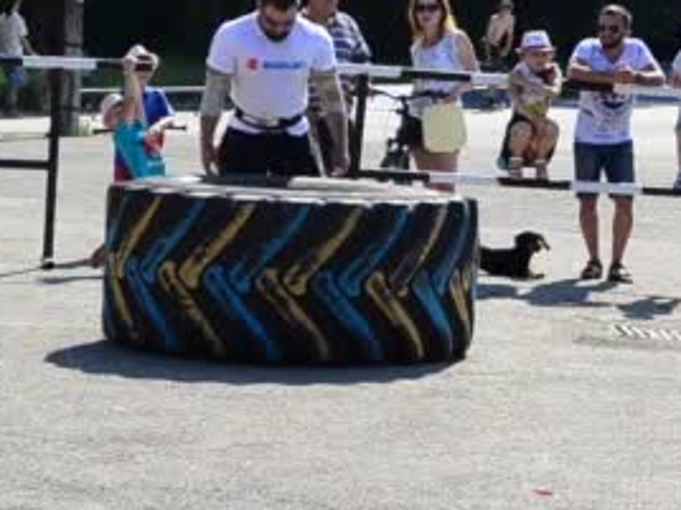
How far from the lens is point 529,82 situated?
59.0 ft

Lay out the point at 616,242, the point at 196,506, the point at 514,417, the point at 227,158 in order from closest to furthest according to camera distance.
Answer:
1. the point at 196,506
2. the point at 514,417
3. the point at 227,158
4. the point at 616,242

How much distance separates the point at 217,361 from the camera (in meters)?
12.0

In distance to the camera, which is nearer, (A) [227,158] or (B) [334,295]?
(B) [334,295]

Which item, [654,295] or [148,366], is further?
[654,295]

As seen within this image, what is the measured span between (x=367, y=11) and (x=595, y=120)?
59699 mm

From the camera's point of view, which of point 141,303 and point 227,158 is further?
point 227,158

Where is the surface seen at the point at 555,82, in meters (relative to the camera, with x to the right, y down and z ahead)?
(1.30, -1.04, 18.12)

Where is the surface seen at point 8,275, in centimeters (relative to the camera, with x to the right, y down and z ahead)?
(-177, 11, 1595)

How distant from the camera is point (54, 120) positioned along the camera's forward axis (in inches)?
669

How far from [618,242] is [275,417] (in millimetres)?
6846

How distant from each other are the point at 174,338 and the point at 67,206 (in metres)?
9.64

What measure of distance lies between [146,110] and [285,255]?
4.51m

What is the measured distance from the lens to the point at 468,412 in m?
10.8

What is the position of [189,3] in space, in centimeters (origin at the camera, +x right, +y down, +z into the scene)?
(-354, -590, 7008)

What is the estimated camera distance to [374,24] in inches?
3034

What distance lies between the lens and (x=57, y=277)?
624 inches

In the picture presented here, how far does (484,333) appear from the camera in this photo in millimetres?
13660

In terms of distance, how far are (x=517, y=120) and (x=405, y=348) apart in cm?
708

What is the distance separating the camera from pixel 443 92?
17633mm

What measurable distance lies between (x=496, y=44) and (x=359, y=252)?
4019 cm

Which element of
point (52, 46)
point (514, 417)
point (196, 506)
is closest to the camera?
point (196, 506)

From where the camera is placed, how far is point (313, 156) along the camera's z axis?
14.6 meters
